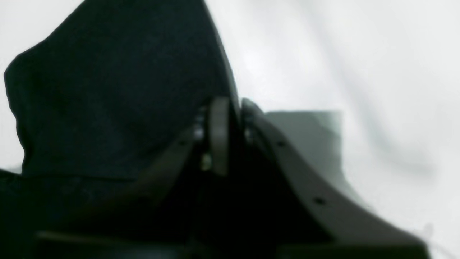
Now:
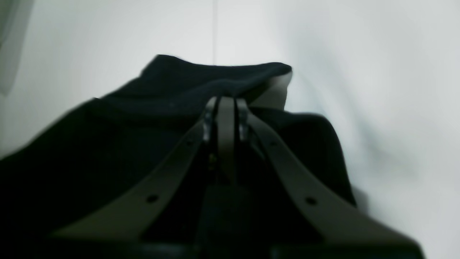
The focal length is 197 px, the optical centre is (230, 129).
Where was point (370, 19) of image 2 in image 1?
[424, 101]
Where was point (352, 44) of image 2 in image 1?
[389, 144]
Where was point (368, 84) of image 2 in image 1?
[412, 215]
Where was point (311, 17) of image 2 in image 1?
[320, 85]
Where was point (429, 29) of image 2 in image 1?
out of view
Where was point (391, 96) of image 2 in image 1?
[446, 237]
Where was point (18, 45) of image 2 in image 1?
out of view
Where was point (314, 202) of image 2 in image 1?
on the gripper
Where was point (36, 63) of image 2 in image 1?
out of view
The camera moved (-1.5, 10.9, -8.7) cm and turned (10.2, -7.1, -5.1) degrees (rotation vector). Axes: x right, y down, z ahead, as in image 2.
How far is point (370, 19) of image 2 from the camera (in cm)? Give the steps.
Same point in image 1: (424, 101)
Lens distortion: small
Without the rotation = (424, 101) rotated by (-10.2, 7.1, 5.1) degrees = (479, 156)
Shift in y = 156 - 19 = 137 px
Pixels from centre = 156 - 129 = 27 px
Depth = (focal length × move down - pixels from centre × move ahead) / shift = (197 × 10.9 - 27 × (-8.7)) / 137 = (2147.3 - (-234.9)) / 137 = 2382.2 / 137 = 17.4 cm
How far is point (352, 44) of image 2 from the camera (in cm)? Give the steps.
Same point in image 1: (389, 144)
Lens distortion: small
Without the rotation = (389, 144) rotated by (-10.2, 7.1, 5.1) degrees = (438, 202)
Shift in y = 202 - 44 = 158 px
Pixels from centre = 202 - 129 = 73 px
Depth = (focal length × move down - pixels from centre × move ahead) / shift = (197 × 10.9 - 73 × (-8.7)) / 158 = (2147.3 - (-635.1)) / 158 = 2782.4 / 158 = 17.6 cm
